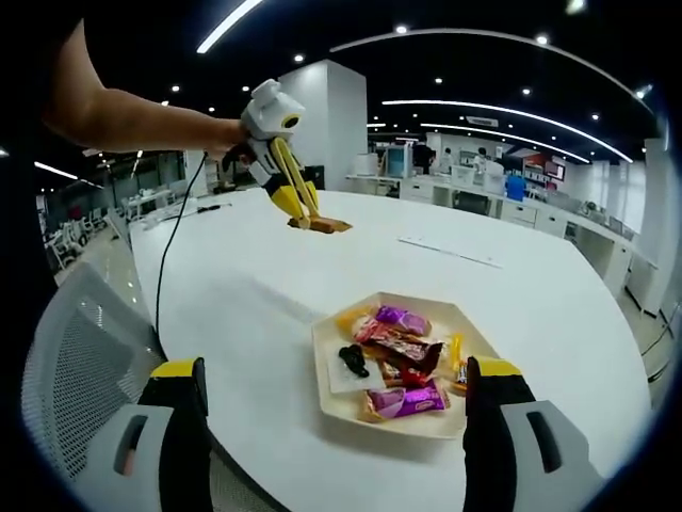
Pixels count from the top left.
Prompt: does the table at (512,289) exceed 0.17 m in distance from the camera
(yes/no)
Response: Yes.

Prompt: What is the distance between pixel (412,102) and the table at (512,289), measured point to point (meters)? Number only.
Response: 5.16

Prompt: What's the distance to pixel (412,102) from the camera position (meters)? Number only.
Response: 3.87

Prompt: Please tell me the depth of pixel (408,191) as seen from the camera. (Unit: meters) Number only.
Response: 2.37

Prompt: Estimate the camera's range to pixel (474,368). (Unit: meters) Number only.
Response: 0.08

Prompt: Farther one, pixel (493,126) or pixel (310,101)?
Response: pixel (493,126)

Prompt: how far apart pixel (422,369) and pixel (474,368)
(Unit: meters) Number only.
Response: 0.12

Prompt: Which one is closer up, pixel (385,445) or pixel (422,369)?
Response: pixel (385,445)

